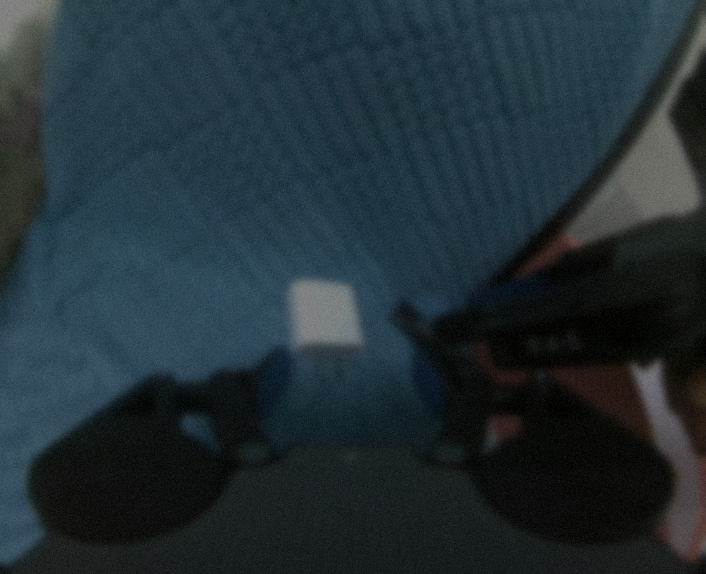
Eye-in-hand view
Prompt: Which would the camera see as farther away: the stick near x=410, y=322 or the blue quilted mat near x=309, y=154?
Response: The stick.

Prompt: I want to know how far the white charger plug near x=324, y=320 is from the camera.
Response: 18.9 cm.

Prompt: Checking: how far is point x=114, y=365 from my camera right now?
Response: 13.5 cm.

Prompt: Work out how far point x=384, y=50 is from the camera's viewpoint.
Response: 13.4 cm.

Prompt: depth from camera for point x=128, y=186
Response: 15.4 cm.

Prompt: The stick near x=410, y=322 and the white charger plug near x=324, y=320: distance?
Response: 8.3 cm.

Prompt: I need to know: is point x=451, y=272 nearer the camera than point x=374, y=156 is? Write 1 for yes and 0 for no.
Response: 0

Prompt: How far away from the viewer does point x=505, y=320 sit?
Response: 11.9 cm.

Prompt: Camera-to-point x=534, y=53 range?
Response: 13.0 cm.

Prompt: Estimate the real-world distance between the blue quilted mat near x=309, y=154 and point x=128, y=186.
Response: 10.9 cm.

